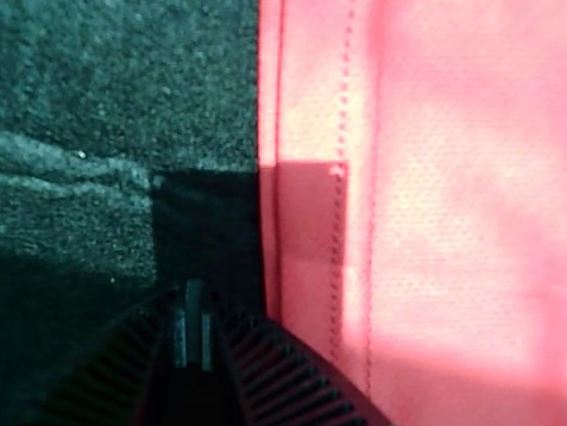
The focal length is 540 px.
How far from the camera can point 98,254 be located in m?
0.124

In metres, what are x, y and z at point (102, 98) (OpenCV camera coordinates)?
(-0.040, -0.025, 0.116)

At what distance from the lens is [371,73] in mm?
115

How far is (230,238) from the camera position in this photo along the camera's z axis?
5.10 inches

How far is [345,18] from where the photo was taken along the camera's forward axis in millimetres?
111

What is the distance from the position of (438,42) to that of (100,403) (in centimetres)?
9.8

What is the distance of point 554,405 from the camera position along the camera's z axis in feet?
0.468

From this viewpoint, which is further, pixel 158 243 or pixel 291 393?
pixel 158 243

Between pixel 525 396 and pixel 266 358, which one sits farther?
pixel 525 396

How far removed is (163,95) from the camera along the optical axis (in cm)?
11.8

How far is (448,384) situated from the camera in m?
0.136

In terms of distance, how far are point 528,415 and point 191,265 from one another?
9.3 centimetres

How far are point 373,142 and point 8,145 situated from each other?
8.0cm

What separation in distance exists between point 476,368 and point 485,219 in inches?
1.46

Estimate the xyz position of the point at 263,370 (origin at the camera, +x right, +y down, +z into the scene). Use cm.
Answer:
(-0.4, 2.9, 10.0)

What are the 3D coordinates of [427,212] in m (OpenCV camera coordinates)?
(0.033, 0.000, 0.126)

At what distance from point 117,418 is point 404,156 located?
80 mm

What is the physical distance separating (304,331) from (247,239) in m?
0.025

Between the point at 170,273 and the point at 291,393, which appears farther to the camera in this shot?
the point at 170,273

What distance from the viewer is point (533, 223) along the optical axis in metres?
0.131

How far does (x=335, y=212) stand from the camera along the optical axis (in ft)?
0.388
